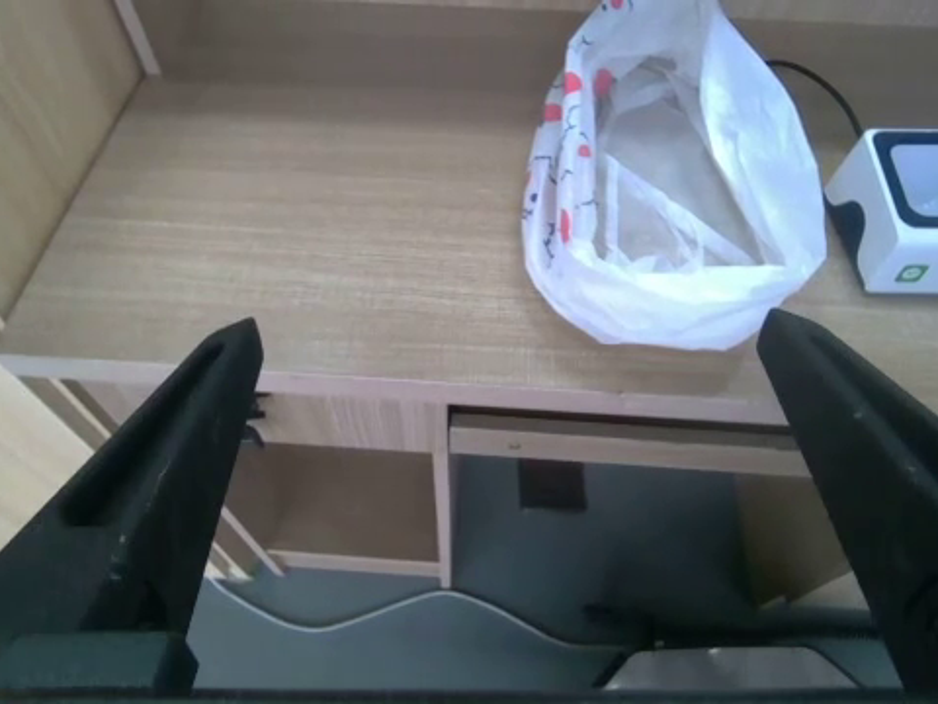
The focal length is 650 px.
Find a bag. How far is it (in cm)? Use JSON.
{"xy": [671, 206], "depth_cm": 50.0}
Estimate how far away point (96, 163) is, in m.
0.532
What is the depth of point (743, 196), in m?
0.455
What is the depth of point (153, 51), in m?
0.583
